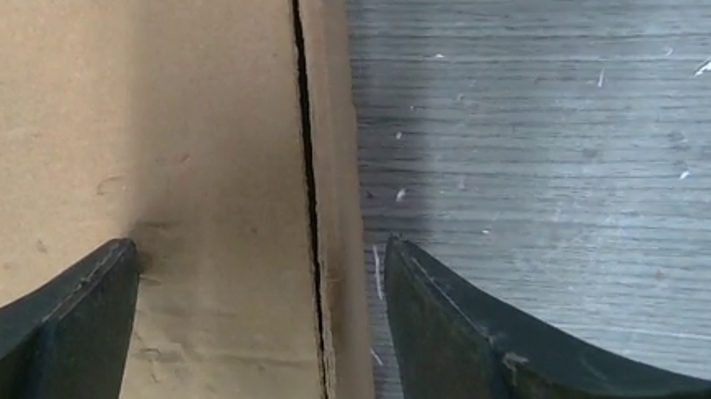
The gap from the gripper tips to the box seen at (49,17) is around 0.078 m.
